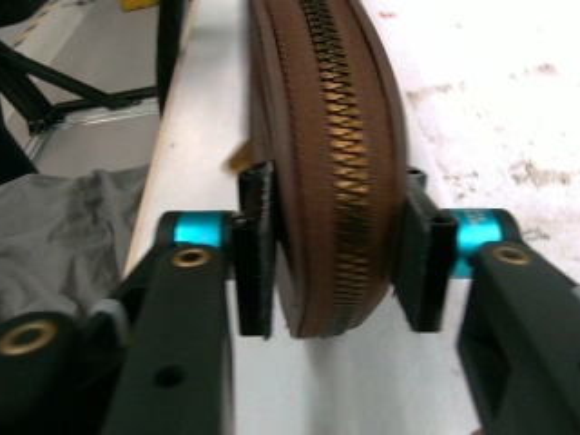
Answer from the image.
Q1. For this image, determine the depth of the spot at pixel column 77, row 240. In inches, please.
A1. 11.4 inches

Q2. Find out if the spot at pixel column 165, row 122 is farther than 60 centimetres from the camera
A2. nope

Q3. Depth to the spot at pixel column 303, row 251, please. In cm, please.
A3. 9.0 centimetres

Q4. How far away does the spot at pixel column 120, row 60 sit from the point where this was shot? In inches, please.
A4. 70.0 inches

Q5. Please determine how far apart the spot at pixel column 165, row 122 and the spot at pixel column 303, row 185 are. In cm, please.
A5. 18.3 centimetres

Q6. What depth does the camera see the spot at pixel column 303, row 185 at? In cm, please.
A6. 8.7 centimetres

